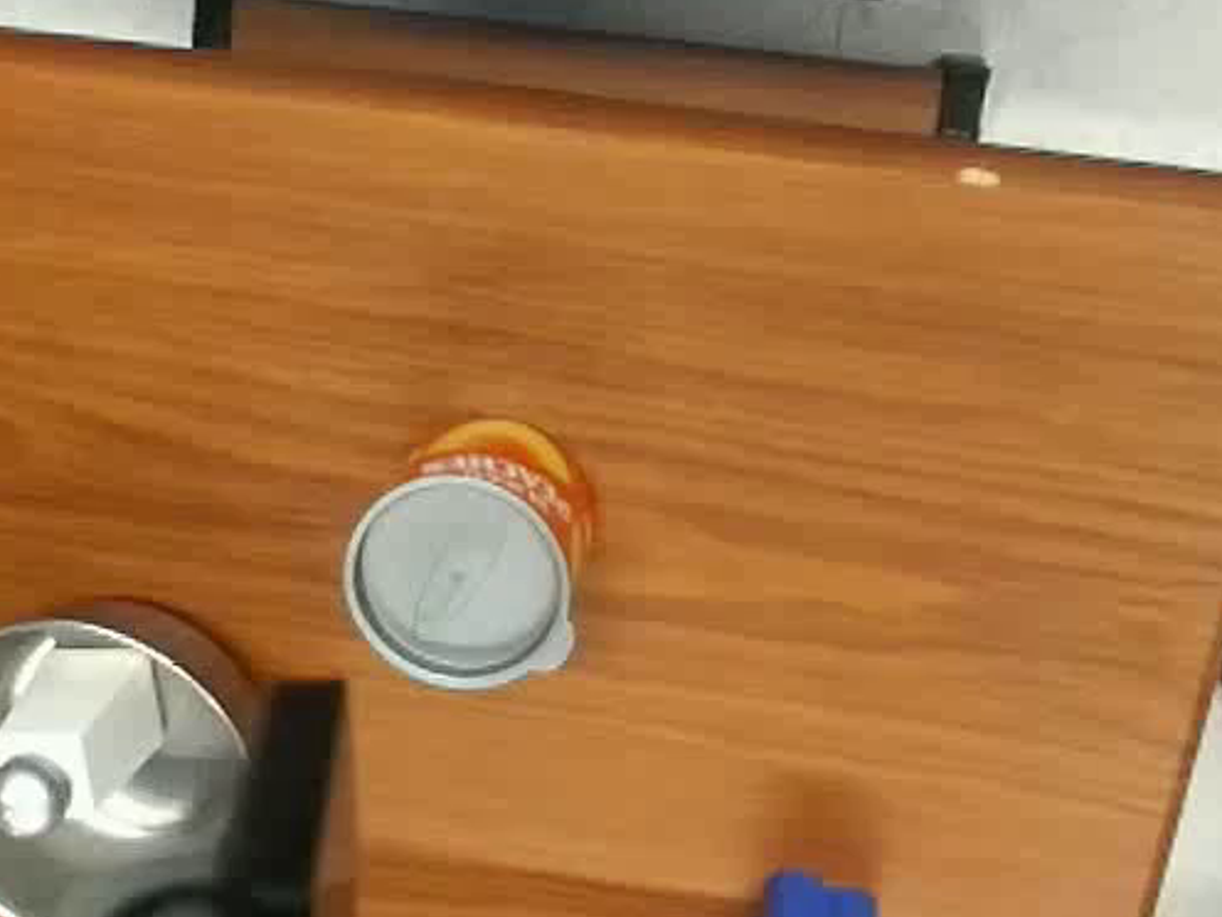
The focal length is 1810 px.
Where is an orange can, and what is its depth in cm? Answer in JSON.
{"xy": [466, 558], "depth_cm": 51.7}
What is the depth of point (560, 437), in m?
0.551
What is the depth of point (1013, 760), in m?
0.565
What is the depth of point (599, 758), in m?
0.590
